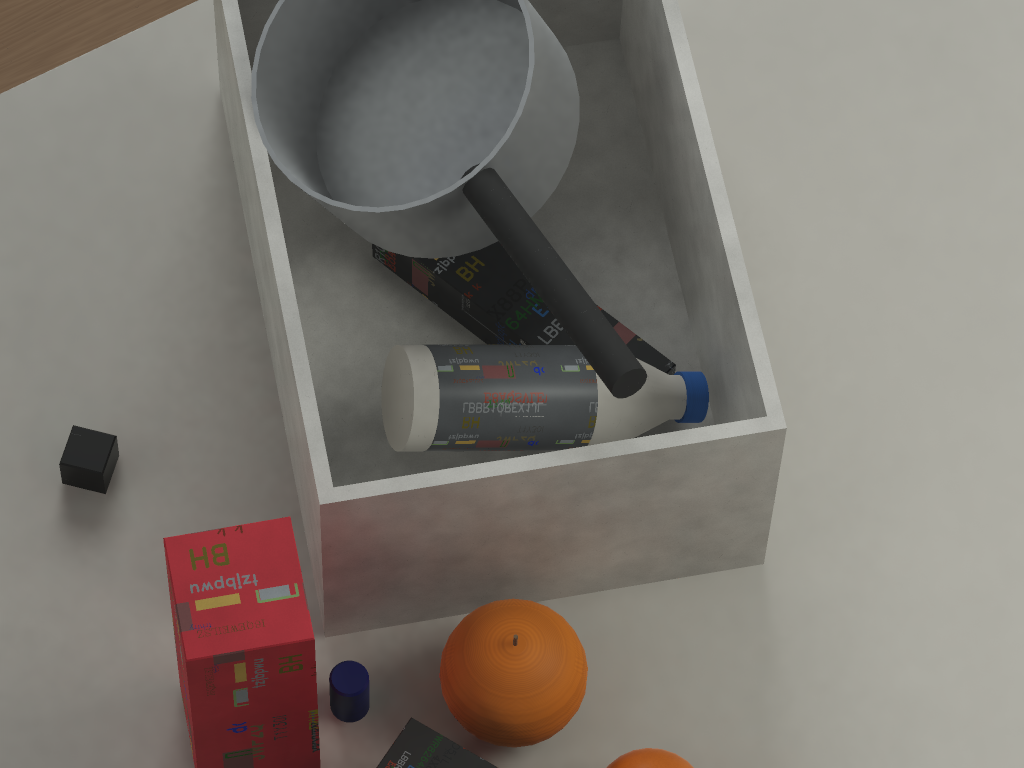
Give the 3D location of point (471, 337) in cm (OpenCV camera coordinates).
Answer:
(-2.4, -2.8, 253.2)

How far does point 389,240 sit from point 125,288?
0.205 m

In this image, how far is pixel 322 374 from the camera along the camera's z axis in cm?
251.8

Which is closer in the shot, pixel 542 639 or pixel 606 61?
pixel 542 639

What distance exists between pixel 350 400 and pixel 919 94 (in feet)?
1.357

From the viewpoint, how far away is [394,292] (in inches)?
100.23

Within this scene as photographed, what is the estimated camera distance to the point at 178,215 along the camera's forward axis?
2.572 meters

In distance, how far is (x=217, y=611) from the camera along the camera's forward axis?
223.2cm

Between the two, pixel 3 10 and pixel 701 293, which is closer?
pixel 701 293

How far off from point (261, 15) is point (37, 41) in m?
1.206

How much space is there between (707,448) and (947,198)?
1.134ft

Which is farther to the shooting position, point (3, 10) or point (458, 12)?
point (3, 10)

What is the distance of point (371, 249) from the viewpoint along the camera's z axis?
256.0cm

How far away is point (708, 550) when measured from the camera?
2437mm

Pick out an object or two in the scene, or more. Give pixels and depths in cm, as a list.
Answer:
- bottle [522, 399]: 239.2 cm
- box [244, 646]: 222.3 cm

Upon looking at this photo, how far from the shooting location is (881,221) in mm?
2580

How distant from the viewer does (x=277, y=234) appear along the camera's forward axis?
2.370m

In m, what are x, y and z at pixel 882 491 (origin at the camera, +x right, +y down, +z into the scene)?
(0.219, 0.063, 2.492)
